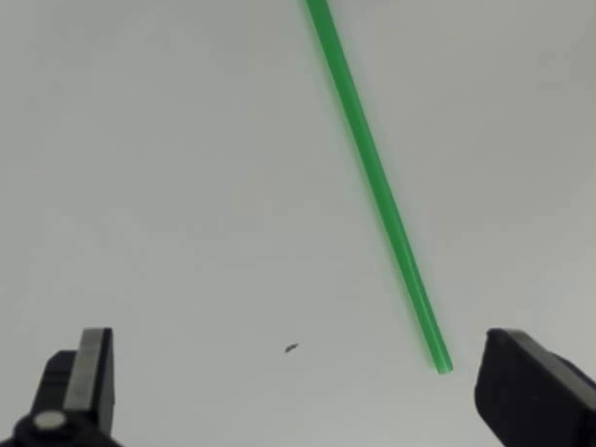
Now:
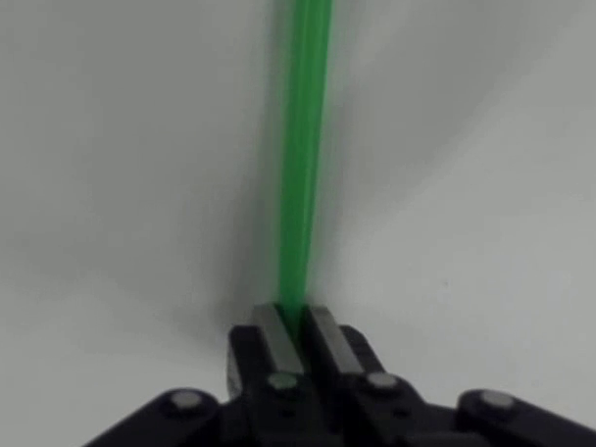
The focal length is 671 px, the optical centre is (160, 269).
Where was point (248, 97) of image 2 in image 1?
[322, 65]
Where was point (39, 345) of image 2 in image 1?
[221, 209]
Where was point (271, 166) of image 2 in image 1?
[337, 99]
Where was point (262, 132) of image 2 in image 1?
[331, 82]
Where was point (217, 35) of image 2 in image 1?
[303, 36]
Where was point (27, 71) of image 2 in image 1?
[210, 65]
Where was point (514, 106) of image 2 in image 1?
[464, 53]
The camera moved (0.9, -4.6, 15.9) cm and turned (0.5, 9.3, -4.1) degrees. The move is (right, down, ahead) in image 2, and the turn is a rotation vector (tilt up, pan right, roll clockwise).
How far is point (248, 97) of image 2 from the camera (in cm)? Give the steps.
In image 1: (322, 65)
Lens distortion: small
Without the rotation = (322, 65) rotated by (-0.5, -9.3, 4.1) degrees = (223, 85)
Disparity in x = 223 - 248 = -25 px
Pixels from centre = 223 - 160 = 63 px
Depth = (focal length · move right - pixels from centre · move ahead) / disparity = (671 · 0.9 - 63 · 15.9) / (-25) = (603.9 - 1001.7) / (-25) = -397.8 / (-25) = 15.9 cm
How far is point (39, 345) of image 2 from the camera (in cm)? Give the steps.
In image 1: (221, 209)
Lens distortion: small
Without the rotation = (221, 209) rotated by (-0.5, -9.3, 4.1) degrees = (116, 216)
Disparity in y = 216 - 345 = -129 px
Pixels from centre = 216 - 269 = -53 px
Depth = (focal length · move down - pixels from centre · move ahead) / disparity = (671 · (-4.6) - (-53) · 15.9) / (-129) = (-3086.6 - (-842.7)) / (-129) = -2243.9 / (-129) = 17.4 cm
